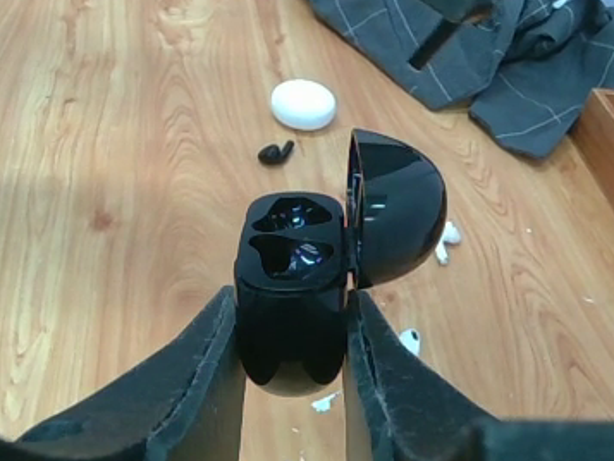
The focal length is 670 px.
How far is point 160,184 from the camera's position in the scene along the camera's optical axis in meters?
0.436

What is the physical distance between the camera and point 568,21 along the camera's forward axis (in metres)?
0.568

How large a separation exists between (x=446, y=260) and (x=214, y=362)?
1.095ft

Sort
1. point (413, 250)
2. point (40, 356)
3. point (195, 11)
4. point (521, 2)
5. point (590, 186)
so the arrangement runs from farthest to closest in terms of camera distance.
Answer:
1. point (195, 11)
2. point (521, 2)
3. point (590, 186)
4. point (40, 356)
5. point (413, 250)

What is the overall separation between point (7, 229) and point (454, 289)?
0.265 m

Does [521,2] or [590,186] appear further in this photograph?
[521,2]

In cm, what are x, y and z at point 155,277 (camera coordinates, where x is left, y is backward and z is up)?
(8.5, -37.8, -2.6)

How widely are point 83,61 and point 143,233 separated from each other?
0.200 meters

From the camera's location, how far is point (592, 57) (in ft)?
1.865

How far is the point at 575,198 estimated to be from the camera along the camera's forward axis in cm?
49.1

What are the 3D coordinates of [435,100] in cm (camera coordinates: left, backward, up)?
(-10.6, -54.7, 10.7)

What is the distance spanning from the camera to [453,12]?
0.186 meters

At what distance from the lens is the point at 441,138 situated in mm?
522

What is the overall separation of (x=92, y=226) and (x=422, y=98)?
291 millimetres

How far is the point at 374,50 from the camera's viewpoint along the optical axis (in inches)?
23.03

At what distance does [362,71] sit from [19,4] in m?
0.301

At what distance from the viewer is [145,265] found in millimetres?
384

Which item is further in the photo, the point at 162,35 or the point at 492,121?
the point at 162,35

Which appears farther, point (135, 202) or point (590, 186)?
point (590, 186)

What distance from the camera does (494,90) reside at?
0.564 metres

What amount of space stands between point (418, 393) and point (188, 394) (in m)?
0.030

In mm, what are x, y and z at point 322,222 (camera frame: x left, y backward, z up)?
(-3, -135, 2)

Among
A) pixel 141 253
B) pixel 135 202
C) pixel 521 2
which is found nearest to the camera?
pixel 141 253
